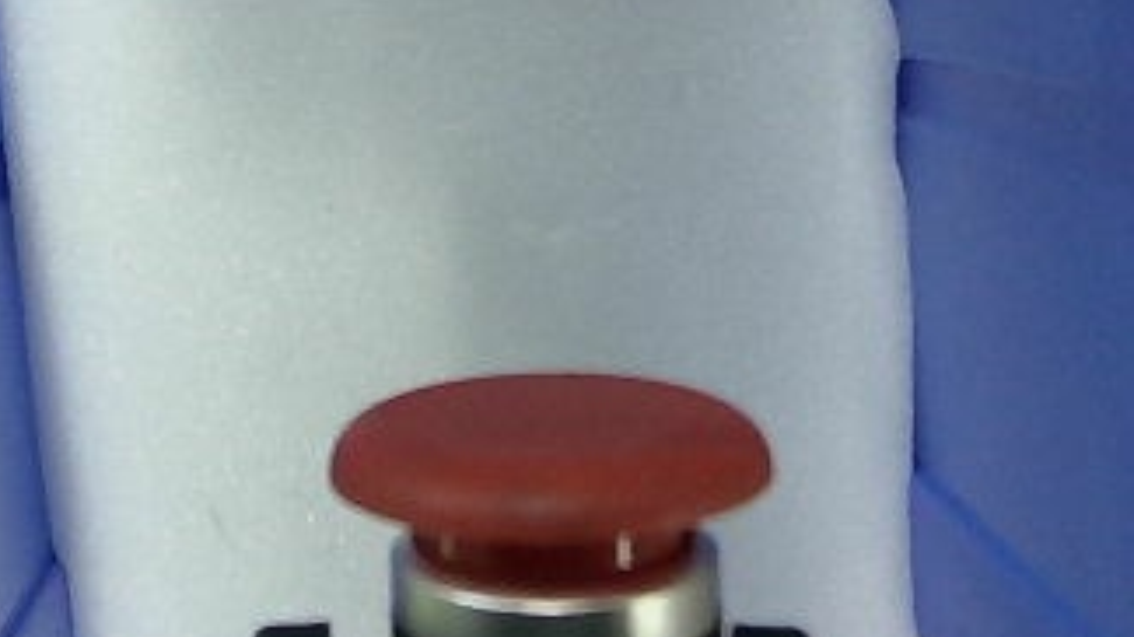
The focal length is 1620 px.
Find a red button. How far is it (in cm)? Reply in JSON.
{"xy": [523, 481], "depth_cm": 14.1}
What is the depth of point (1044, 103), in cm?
24.7
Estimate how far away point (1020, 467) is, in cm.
27.0
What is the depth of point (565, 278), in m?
0.317
